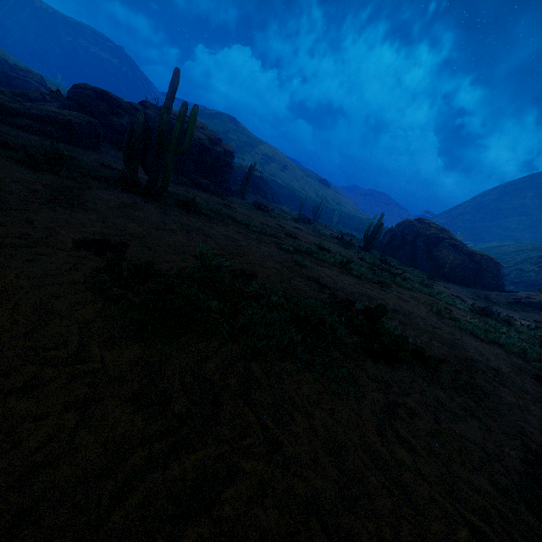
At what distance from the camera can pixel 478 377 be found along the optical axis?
438 centimetres

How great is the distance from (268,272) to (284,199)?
60445 millimetres

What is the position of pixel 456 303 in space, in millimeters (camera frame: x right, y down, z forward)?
(8146, 1435, 11930)

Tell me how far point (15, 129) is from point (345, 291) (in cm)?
1456

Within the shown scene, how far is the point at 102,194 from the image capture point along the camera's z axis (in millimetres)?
6594

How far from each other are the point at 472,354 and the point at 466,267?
2138 cm

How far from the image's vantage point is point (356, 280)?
843cm

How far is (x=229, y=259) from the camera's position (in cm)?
536

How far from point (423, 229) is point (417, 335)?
24796 millimetres

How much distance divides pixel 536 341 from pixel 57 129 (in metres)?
22.0

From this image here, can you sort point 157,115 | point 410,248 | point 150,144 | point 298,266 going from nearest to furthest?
point 298,266 < point 150,144 < point 157,115 < point 410,248

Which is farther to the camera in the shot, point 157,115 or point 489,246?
point 489,246

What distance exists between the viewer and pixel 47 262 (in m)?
2.80

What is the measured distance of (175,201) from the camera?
9.71m

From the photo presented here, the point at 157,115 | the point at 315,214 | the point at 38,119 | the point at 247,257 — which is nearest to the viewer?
the point at 247,257

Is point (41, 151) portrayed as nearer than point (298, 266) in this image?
No

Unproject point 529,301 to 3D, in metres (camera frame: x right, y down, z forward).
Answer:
(18.60, 2.22, 19.48)

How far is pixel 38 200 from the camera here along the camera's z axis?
444 cm

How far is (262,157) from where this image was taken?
2896 inches

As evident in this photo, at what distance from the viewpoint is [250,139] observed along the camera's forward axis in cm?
7794

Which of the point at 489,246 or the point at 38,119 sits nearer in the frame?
the point at 38,119

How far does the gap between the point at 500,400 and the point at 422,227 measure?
86.5 ft

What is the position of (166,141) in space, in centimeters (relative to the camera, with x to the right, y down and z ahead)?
(-328, -408, 850)
